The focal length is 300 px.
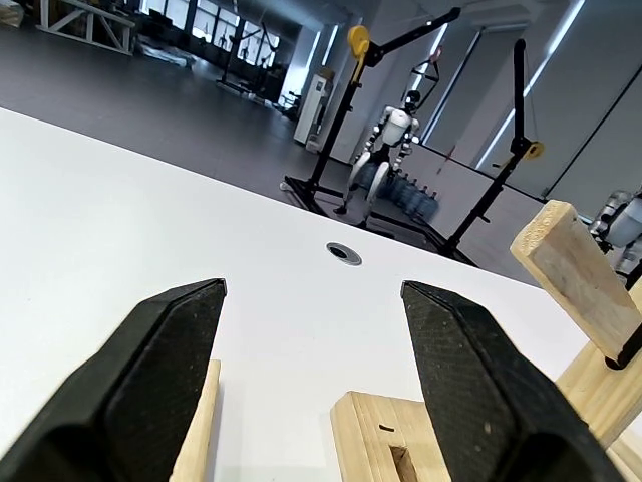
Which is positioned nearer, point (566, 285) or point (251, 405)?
point (566, 285)

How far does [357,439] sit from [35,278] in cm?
23.5

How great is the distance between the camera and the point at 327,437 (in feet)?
0.64

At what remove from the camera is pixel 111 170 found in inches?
14.42

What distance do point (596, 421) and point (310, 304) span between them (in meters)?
0.22

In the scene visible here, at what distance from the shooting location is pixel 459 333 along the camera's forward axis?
0.07m

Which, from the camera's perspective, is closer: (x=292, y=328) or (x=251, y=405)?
(x=251, y=405)

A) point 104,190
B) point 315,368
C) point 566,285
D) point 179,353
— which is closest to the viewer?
point 179,353

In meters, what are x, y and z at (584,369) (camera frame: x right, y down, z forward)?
(0.158, 0.063, 0.182)

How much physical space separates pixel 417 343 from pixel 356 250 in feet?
1.27

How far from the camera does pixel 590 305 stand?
0.14 m

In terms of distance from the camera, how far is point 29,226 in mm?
240

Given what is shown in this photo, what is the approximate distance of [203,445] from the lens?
0.482ft

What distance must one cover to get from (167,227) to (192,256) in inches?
2.09

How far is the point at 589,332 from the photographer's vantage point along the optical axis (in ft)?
0.49

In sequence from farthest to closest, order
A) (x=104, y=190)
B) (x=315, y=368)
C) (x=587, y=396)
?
(x=104, y=190) > (x=315, y=368) > (x=587, y=396)

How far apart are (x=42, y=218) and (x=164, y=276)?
0.11 m

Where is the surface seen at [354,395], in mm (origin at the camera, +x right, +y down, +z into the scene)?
(22, 86, 199)

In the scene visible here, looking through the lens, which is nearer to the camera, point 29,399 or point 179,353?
point 179,353

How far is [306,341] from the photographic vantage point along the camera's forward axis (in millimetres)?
259

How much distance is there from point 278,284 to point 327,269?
0.292 ft

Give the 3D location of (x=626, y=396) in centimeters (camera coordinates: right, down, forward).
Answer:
(16.8, 7.3, 16.4)

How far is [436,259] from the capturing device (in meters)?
0.61
